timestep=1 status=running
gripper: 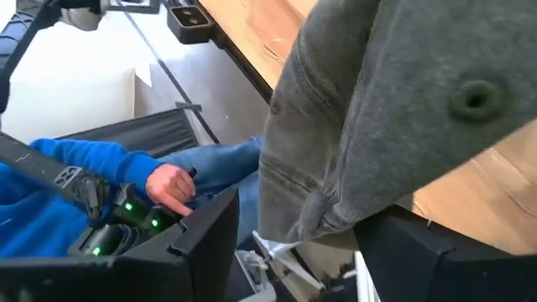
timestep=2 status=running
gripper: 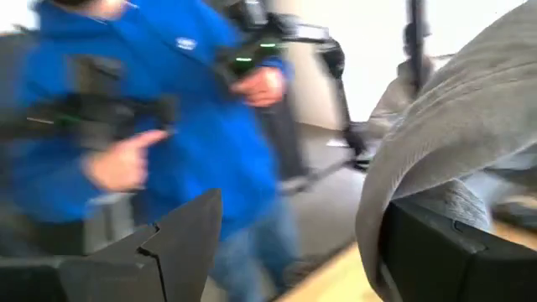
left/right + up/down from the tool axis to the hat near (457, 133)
Right: 46 millimetres / up: 32 millimetres
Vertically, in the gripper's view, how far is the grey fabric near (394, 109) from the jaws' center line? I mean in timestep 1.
Up: 41 millimetres
